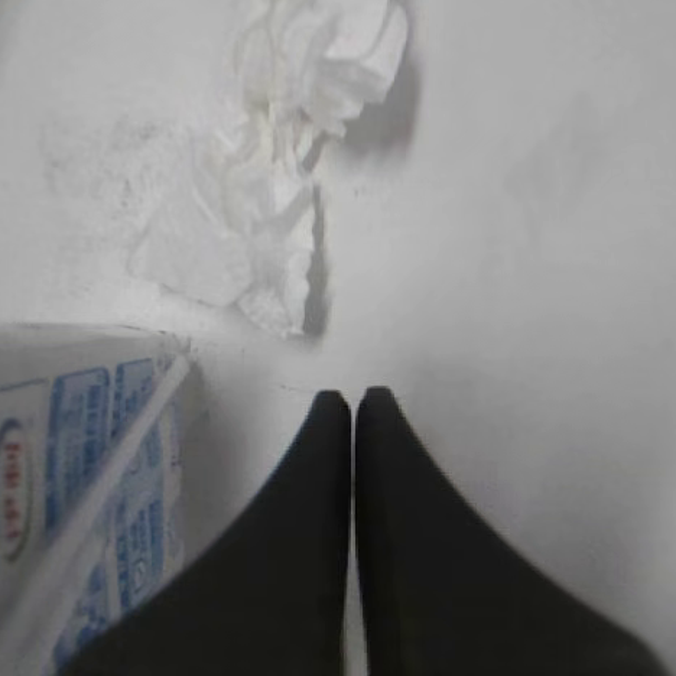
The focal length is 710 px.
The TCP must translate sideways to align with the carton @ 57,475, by 5 centimetres to the left.
